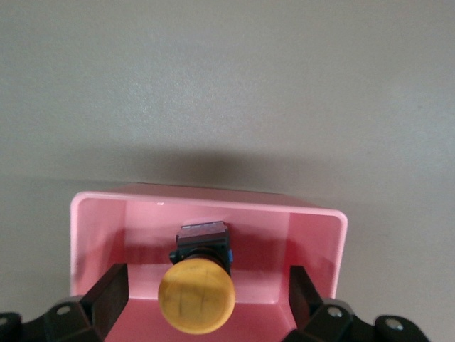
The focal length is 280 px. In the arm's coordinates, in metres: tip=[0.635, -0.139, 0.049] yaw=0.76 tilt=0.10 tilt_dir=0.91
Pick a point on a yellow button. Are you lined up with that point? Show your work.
Yellow button: pixel (196, 292)
Spot straight below the gripper: (211, 272)
Gap right in the picture ≈ -0.009 m
Gap up in the picture ≈ 0.005 m (measured in the arm's xy plane; from this camera angle, the point appears below the landing spot)
Picture right, in the arm's axes = (cos(yaw), sin(yaw)) = (cos(0.76), sin(0.76)) = (0.725, 0.689)
Picture up, in the arm's axes = (-sin(yaw), cos(yaw)) = (-0.689, 0.725)
Move = gap right · picture right + gap up · picture up = -0.009 · (0.725, 0.689) + 0.005 · (-0.689, 0.725) = (-0.010, -0.003) m
Target = tip + move = (0.635, -0.139) + (-0.010, -0.003) = (0.625, -0.142) m
Distance to move = √((-0.010)² + (-0.003)²) = 0.010 m
Lined up (within 0.02 m)? 0.010 < 0.02, so yes
